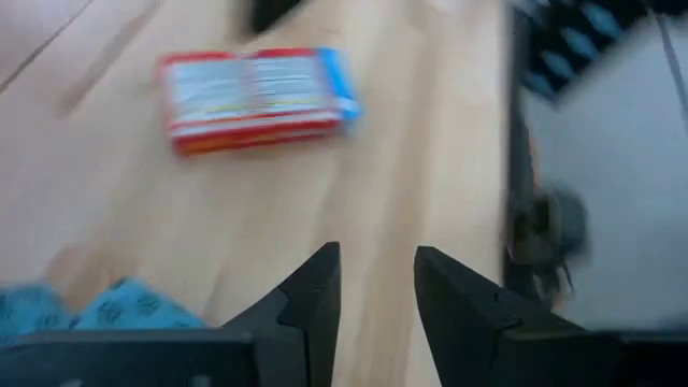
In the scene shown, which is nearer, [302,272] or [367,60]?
[302,272]

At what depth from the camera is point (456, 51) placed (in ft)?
1.165

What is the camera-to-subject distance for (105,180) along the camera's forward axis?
0.724 ft

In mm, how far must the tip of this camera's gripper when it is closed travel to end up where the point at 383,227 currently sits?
143

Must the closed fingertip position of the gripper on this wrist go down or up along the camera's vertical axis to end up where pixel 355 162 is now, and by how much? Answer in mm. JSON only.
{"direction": "up", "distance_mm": 46}

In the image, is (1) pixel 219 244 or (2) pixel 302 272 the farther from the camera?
(1) pixel 219 244

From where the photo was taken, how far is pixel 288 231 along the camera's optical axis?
0.769 feet

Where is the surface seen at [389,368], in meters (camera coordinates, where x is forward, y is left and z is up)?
(0.213, -0.026, -0.105)

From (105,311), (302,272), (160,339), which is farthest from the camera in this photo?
(105,311)

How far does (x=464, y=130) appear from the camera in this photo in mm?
311

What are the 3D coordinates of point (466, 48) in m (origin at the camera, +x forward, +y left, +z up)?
(0.360, -0.124, 0.155)

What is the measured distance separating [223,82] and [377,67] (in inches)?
5.58

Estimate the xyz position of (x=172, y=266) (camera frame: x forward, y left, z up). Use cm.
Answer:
(20.9, 10.5, -4.1)

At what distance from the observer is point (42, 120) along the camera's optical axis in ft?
0.743

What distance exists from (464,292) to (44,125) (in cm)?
27.9

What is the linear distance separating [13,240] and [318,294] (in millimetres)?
221

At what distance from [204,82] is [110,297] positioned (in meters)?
0.152

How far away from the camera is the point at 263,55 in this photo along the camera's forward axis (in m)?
0.269

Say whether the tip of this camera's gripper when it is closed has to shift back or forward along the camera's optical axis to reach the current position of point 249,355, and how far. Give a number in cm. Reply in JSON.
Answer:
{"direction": "back", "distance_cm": 7.4}

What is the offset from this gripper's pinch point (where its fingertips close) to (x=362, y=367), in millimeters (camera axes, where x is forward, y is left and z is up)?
(100, 1, -84)

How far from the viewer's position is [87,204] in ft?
0.696

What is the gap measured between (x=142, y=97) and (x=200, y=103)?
0.051 metres

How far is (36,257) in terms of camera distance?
0.194m

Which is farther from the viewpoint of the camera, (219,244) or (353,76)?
(353,76)

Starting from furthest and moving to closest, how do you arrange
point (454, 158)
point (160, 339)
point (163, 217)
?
point (454, 158), point (163, 217), point (160, 339)

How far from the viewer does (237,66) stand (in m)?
0.257

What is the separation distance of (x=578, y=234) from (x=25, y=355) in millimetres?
260
